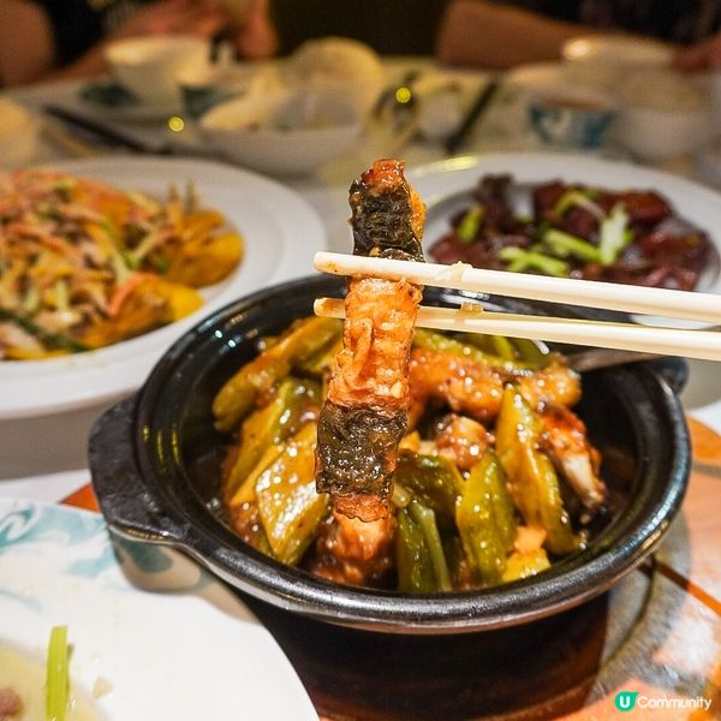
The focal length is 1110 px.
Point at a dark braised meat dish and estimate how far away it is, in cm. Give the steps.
Position in the image: (576, 236)
Edges: (451, 221), (713, 250)
Apparent span = √((713 − 451)² + (250 − 221)²) = 264 px
Physical span ≈ 16.5 cm
Depth = focal length × physical span / apparent span = 1110 × 16.5 / 264 = 69.4 cm
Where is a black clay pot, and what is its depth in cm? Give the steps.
Position in the image: (191, 517)
Edges: (90, 454), (677, 502)
Apparent span = √((677 − 90)² + (502 − 454)²) = 589 px
Physical span ≈ 22.3 cm
Depth = focal length × physical span / apparent span = 1110 × 22.3 / 589 = 42.0 cm
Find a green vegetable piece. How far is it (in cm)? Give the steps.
Position in the image: (531, 472)
Edges: (506, 386), (561, 554)
Apparent span = √((561 − 506)² + (554 − 386)²) = 177 px
Physical span ≈ 7.0 cm
Depth = focal length × physical span / apparent span = 1110 × 7.0 / 177 = 43.9 cm
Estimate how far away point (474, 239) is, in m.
0.70
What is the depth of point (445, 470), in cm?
43.2
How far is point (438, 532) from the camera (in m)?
0.42
